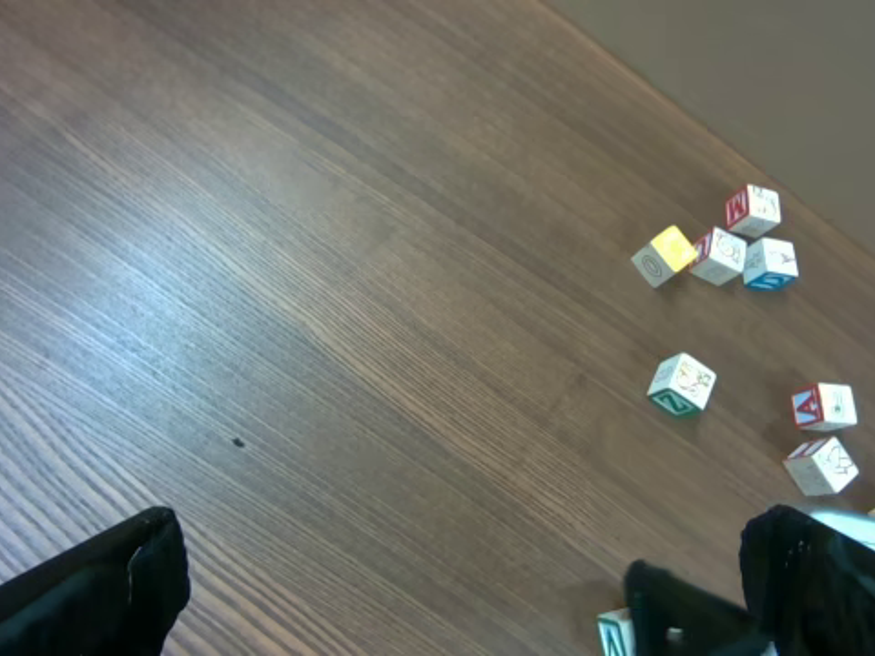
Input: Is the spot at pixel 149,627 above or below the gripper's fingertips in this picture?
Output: below
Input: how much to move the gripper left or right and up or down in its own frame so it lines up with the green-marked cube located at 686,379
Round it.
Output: 14 centimeters right and 14 centimeters down
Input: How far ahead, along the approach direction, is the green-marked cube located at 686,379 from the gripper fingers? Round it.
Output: 28 centimeters
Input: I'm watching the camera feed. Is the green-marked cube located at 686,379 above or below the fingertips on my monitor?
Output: above
